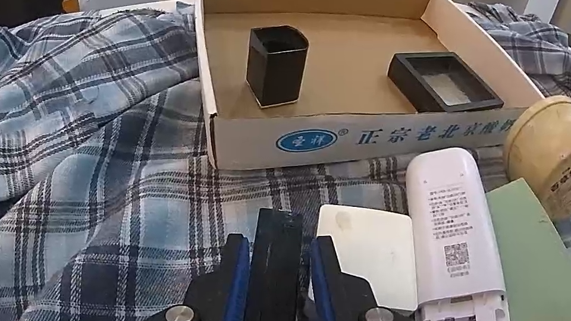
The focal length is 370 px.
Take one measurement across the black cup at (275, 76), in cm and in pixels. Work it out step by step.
Actual size: about 5.1 cm
Endpoints: (273, 106), (280, 26)
Size in the image = sqrt((280 - 273)^2 + (106 - 26)^2) = 80 px
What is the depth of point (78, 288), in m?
0.126
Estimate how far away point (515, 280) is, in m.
0.131
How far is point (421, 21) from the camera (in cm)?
34.9
